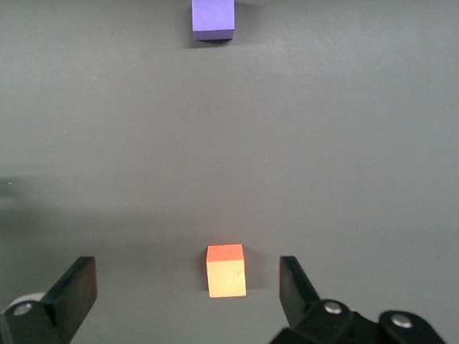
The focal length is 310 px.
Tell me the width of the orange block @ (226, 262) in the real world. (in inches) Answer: 2.4 inches
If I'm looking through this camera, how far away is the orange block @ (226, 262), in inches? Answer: Close to 19.8 inches.
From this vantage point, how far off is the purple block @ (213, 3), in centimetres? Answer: Close to 45.2 centimetres.
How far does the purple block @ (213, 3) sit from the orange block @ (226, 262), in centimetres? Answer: Just about 39.6 centimetres.
